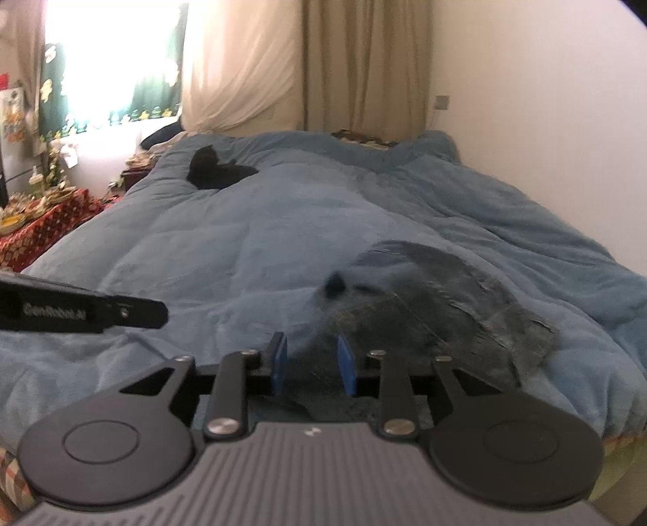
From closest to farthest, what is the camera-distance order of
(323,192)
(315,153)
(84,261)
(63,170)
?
(84,261) → (323,192) → (315,153) → (63,170)

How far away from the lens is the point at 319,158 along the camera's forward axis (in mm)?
1489

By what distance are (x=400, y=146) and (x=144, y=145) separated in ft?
5.910

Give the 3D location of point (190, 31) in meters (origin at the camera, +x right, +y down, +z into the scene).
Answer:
(-0.835, -1.640, 1.493)

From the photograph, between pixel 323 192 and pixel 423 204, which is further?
pixel 423 204

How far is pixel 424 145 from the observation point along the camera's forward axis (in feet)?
4.900

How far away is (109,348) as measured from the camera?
14.81 inches

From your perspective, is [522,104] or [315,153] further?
[315,153]

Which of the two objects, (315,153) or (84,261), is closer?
(84,261)

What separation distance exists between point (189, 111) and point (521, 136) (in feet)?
6.477

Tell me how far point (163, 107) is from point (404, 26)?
178.3cm

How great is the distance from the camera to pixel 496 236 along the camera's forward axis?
2.662 ft

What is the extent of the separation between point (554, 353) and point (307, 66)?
1976mm

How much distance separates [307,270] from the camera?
0.527 m

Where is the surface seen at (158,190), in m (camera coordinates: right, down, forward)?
(-0.607, -0.309, 1.069)

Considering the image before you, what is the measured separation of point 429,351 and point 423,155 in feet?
4.606

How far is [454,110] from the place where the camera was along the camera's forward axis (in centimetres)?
143.9

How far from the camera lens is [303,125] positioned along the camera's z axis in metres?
1.853

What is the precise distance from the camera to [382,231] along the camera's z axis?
63.9 centimetres

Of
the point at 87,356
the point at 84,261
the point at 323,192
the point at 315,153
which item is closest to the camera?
the point at 87,356

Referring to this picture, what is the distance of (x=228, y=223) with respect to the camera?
0.775m

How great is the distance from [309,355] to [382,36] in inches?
84.30

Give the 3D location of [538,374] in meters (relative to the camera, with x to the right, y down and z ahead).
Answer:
(0.320, 0.148, 0.318)
